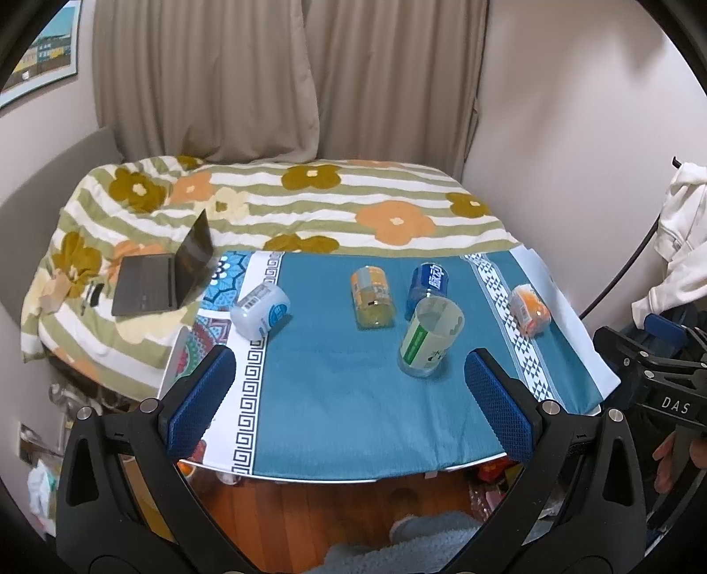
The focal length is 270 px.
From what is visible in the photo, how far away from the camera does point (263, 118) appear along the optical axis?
119.4cm

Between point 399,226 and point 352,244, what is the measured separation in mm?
205

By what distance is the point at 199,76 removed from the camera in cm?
97.2

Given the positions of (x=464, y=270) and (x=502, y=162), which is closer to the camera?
(x=464, y=270)

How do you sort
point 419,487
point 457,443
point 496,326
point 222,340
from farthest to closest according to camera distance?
point 419,487, point 496,326, point 222,340, point 457,443

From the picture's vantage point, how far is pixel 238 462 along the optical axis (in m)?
0.242

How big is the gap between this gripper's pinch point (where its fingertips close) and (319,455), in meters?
0.233

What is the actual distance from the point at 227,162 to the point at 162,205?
0.533 m

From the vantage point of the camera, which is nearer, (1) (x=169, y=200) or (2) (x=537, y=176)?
(2) (x=537, y=176)

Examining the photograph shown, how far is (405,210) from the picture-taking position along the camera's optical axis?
103.0cm

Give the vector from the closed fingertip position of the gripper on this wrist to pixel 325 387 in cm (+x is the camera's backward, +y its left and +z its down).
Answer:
(-20.8, 3.5, 12.0)

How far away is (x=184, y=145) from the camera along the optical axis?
123.1 centimetres

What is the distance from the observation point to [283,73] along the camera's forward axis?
3.365 feet

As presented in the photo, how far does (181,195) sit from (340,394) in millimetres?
1156

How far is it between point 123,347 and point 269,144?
119.9cm

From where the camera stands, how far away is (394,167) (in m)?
1.329

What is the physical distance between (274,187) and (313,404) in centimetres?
97.3

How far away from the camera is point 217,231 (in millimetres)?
867

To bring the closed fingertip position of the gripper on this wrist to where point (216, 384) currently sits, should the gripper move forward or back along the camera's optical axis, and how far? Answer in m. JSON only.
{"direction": "back", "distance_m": 0.041}

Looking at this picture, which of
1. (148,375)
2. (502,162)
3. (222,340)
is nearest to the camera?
(222,340)

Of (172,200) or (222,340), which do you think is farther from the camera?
(172,200)

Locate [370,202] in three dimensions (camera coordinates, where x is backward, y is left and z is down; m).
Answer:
(-1.049, -0.074, -0.269)

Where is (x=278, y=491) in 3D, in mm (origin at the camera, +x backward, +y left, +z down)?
(-713, 263, 794)

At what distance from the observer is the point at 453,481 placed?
770 millimetres

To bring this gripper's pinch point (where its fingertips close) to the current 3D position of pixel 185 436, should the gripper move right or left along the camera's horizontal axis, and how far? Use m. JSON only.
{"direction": "left", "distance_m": 0.053}

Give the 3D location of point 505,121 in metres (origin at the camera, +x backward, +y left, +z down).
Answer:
(-1.046, -0.766, -0.745)

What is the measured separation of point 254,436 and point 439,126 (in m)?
1.673
